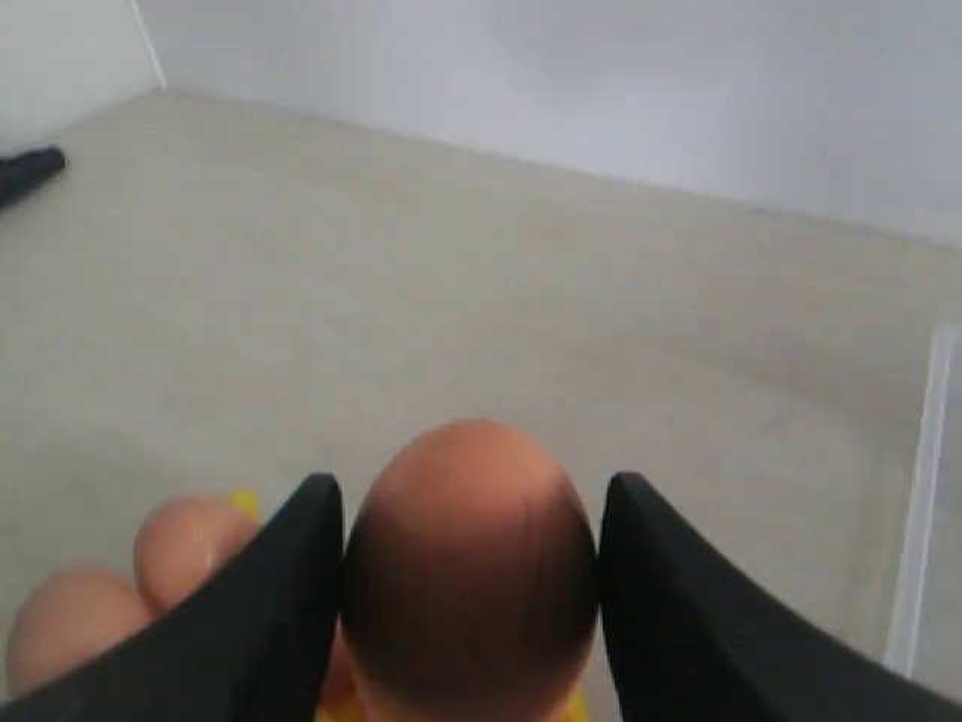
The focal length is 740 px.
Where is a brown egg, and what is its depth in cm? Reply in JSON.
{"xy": [469, 609], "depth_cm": 9.6}
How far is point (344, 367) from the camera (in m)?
0.415
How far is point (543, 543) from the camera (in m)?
0.101
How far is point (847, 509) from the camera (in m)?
0.305
